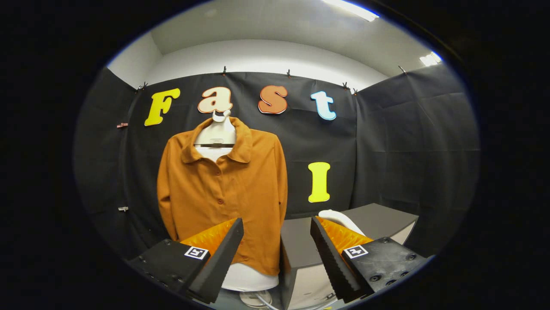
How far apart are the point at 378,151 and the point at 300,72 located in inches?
39.79

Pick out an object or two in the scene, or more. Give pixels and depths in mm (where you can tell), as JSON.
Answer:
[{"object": "dark-topped table", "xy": [300, 241], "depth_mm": 355}, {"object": "orange shirt", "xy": [221, 189], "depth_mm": 363}, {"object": "thin pale cable", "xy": [268, 303]}, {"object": "ceiling light strip", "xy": [349, 9]}, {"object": "white dress form", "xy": [215, 133], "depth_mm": 395}]

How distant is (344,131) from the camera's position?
0.99 metres

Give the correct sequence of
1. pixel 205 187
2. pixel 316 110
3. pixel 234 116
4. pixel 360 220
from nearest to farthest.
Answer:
pixel 205 187, pixel 360 220, pixel 234 116, pixel 316 110

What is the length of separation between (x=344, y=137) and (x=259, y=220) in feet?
3.04

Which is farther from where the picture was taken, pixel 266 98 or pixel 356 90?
pixel 356 90

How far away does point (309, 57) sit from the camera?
111.7cm

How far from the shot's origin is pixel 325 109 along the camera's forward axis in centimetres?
94.4

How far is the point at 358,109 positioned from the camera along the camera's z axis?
40.19 inches

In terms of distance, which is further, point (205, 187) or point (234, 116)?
point (234, 116)

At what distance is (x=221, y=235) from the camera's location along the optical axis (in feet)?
0.33

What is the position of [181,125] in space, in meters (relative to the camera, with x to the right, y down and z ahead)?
(-0.603, -0.253, 0.701)

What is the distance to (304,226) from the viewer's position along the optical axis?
0.46 m

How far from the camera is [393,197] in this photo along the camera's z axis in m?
0.72

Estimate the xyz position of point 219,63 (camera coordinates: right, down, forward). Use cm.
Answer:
(-51.5, -98.3, 86.4)

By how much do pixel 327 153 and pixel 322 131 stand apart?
0.17 m

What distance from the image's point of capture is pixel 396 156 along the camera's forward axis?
0.73 m

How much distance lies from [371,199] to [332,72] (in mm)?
1450
